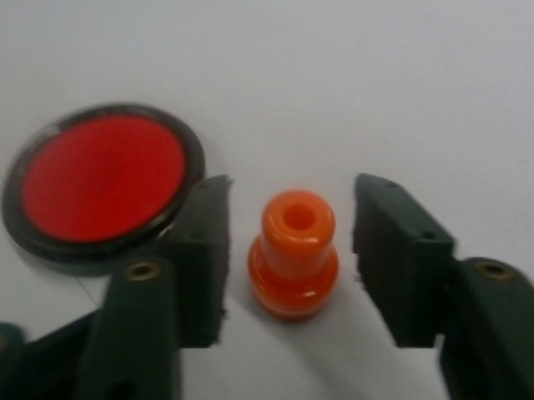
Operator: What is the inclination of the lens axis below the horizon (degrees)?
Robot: Approx. 55°
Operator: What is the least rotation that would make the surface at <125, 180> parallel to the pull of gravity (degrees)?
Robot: Approx. 89°
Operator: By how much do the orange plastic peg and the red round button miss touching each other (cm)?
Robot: Approx. 3.4 cm
